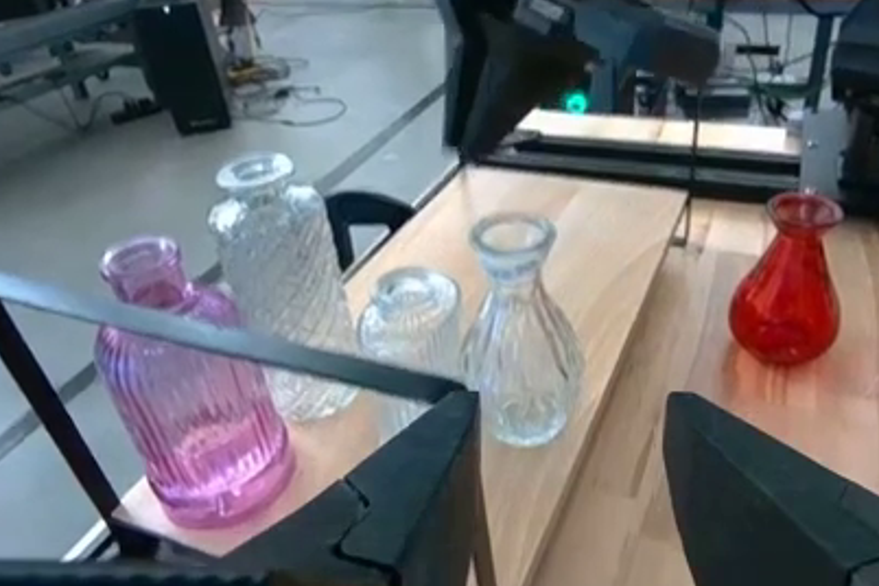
Horizontally, the ribbed pink vase at <189, 383> is offset from the gripper to the left.
From where the picture was taken, the ribbed pink vase at <189, 383> is about 0.294 metres away.
